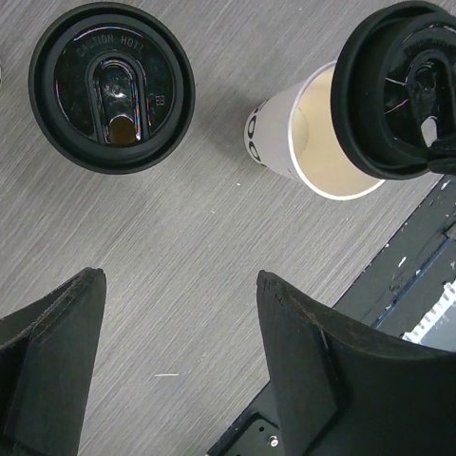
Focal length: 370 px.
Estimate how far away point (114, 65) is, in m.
0.19
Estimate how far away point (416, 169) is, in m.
0.19
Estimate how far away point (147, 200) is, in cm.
32.8
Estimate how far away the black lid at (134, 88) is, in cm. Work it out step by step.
True size ≈ 8.6 cm
Edges: (29, 88), (194, 88)
Apparent size = 194 − 29 = 165 px
Distance = focal length × true size / apparent size = 370 × 8.6 / 165 = 19.3 cm
